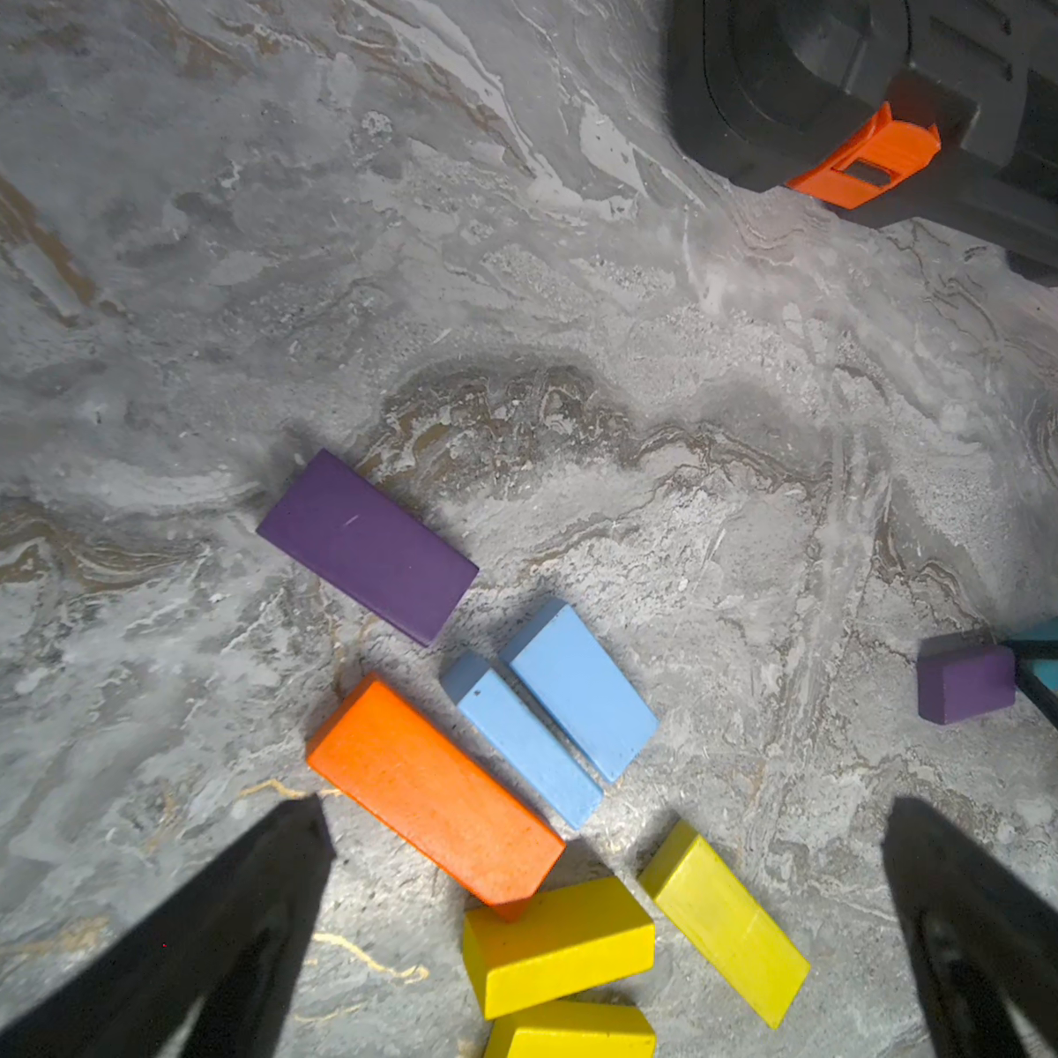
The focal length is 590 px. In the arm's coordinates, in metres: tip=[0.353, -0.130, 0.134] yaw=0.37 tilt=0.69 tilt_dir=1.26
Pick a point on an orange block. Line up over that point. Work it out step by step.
Orange block: pixel (380, 751)
Spot straight below the gripper: (464, 695)
Error right in the image: about -0.021 m
Error up in the image: about -0.016 m
Image right, in the arm's axes = (cos(yaw), sin(yaw)) = (cos(0.37), sin(0.37)) = (0.932, 0.362)
Image up, in the arm's axes = (-sin(yaw), cos(yaw)) = (-0.362, 0.932)
Move = error right * image right + error up * image up = -0.021 * (0.932, 0.362) + (-0.016) * (-0.362, 0.932) = (-0.014, -0.023) m
Target = tip + move = (0.353, -0.130) + (-0.014, -0.023) = (0.339, -0.153) m
Distance to move = sqrt((-0.014)^2 + (-0.023)^2) = 0.027 m
Lined up already (within 0.02 m)? 0.027 >= 0.02, so no
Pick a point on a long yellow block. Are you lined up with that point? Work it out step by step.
Long yellow block: pixel (691, 883)
Spot straight below the gripper: (464, 695)
Error right in the image: about 0.094 m
Error up in the image: about -0.081 m
Image right, in the arm's axes = (cos(yaw), sin(yaw)) = (cos(0.37), sin(0.37)) = (0.932, 0.362)
Image up, in the arm's axes = (-sin(yaw), cos(yaw)) = (-0.362, 0.932)
Move = error right * image right + error up * image up = 0.094 * (0.932, 0.362) + (-0.081) * (-0.362, 0.932) = (0.117, -0.041) m
Target = tip + move = (0.353, -0.130) + (0.117, -0.041) = (0.470, -0.171) m
Distance to move = sqrt(0.117^2 + (-0.041)^2) = 0.124 m
Lined up (within 0.02 m)? 0.124 >= 0.02, so no
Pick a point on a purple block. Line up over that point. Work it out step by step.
Purple block: pixel (339, 526)
Spot straight below the gripper: (464, 695)
Error right in the image: about -0.034 m
Error up in the image: about 0.048 m
Image right, in the arm's axes = (cos(yaw), sin(yaw)) = (cos(0.37), sin(0.37)) = (0.932, 0.362)
Image up, in the arm's axes = (-sin(yaw), cos(yaw)) = (-0.362, 0.932)
Move = error right * image right + error up * image up = -0.034 * (0.932, 0.362) + 0.048 * (-0.362, 0.932) = (-0.049, 0.032) m
Target = tip + move = (0.353, -0.130) + (-0.049, 0.032) = (0.304, -0.098) m
Distance to move = sqrt((-0.049)^2 + 0.032^2) = 0.059 m
Lined up already (within 0.02 m)? 0.059 >= 0.02, so no
